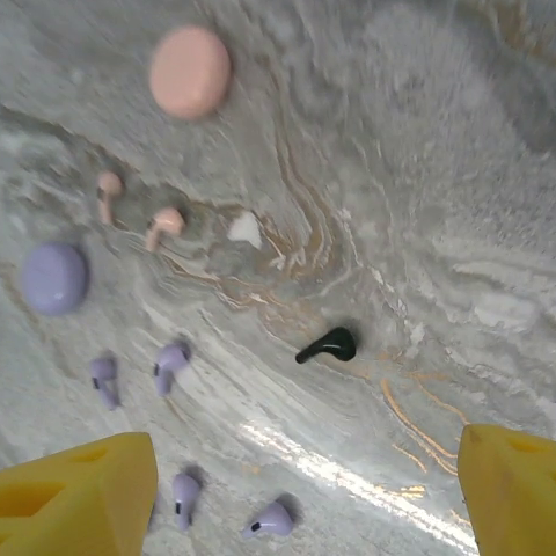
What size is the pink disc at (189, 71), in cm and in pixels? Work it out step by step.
Physical size ≈ 4.9 cm
Edge pixels: (189, 24), (189, 119)
Size in the image = 119 - 24 = 95 px
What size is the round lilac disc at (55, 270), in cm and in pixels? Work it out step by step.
Physical size ≈ 4.8 cm
Edge pixels: (55, 242), (55, 315)
Size in the image = 315 - 242 = 73 px
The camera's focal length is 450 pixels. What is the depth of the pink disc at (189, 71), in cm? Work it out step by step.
Distance = focal length * physical size / size in the image = 450 * 4.9 / 95 = 23.2 cm
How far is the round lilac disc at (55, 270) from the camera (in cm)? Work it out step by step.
Distance = focal length * physical size / size in the image = 450 * 4.8 / 73 = 29.6 cm
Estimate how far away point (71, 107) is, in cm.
31.0
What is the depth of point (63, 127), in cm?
31.3
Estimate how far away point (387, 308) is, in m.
0.21
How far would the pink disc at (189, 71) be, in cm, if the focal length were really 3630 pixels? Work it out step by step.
Distance = focal length * physical size / size in the image = 3630 * 4.9 / 95 = 187.2 cm
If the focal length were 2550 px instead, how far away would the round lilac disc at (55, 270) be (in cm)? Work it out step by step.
Distance = focal length * physical size / size in the image = 2550 * 4.8 / 73 = 167.7 cm
